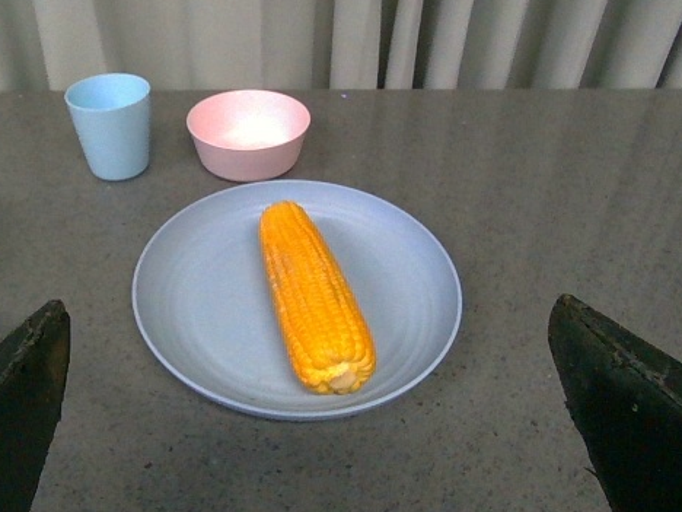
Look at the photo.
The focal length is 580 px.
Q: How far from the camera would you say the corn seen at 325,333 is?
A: 33.2 cm
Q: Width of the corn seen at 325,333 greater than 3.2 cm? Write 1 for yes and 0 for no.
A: 1
